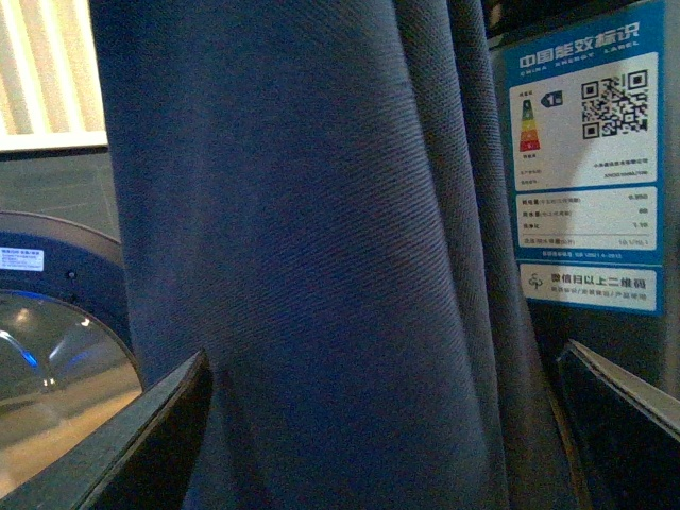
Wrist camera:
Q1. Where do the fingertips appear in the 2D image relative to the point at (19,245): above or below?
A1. The fingertips appear below the point at (19,245) in the 2D image.

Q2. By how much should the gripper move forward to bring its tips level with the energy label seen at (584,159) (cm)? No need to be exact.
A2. Roughly 11 centimetres ahead of the tips.

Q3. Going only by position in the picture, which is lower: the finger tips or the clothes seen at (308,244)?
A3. In the picture, the finger tips appear lower than the clothes seen at (308,244).

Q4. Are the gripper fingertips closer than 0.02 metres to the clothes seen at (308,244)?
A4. Nope.

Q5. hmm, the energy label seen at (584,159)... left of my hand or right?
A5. Right, no doubt.

